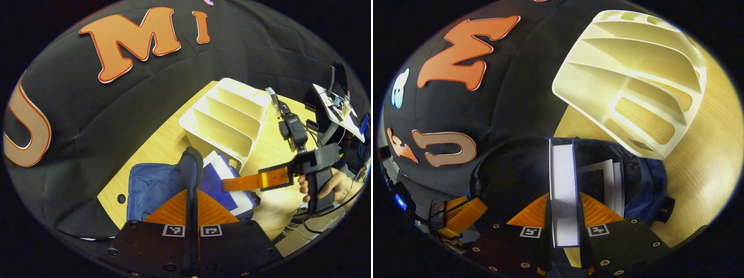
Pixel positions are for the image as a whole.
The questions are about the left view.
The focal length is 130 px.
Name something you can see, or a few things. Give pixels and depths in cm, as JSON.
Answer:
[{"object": "bookshelf", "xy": [229, 117], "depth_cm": 45.4}, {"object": "schoolbag", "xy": [151, 185], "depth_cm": 38.0}]

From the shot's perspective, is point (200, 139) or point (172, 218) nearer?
point (172, 218)

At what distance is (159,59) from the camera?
38.1 centimetres

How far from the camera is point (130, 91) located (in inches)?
14.94

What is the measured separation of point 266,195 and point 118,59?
2.266ft

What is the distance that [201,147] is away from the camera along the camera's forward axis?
17.16 inches

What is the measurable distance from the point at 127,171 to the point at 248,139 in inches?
21.72

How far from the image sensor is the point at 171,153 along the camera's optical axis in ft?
1.807

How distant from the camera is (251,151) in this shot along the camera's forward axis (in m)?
0.439

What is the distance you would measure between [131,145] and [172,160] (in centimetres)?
21.9

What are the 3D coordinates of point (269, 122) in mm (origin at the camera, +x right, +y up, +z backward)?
(402, 90, -488)

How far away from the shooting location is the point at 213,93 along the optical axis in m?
0.480

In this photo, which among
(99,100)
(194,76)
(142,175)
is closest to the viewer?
(99,100)

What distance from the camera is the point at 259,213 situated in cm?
28.3

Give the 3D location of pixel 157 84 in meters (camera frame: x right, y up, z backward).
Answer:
(-0.117, 0.264, -0.466)

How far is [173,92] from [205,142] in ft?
1.243

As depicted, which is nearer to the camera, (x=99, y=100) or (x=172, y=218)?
(x=172, y=218)

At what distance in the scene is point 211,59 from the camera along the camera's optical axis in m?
0.661
